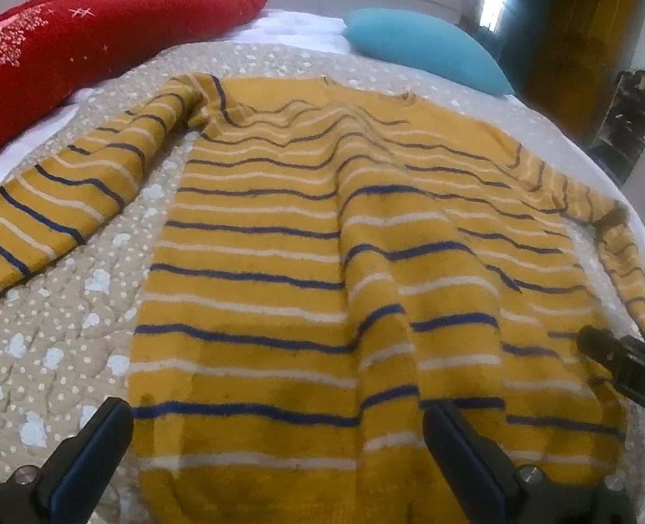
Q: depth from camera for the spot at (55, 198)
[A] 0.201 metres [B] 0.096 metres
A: A
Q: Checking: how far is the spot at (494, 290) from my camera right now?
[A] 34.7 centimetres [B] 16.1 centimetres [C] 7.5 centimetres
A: B
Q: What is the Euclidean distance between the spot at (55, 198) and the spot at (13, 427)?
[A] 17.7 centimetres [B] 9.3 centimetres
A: A
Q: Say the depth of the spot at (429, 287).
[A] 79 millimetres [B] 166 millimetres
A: B
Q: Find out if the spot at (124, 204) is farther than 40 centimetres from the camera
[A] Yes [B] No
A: B
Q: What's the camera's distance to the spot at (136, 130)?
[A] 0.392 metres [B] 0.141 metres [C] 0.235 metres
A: C
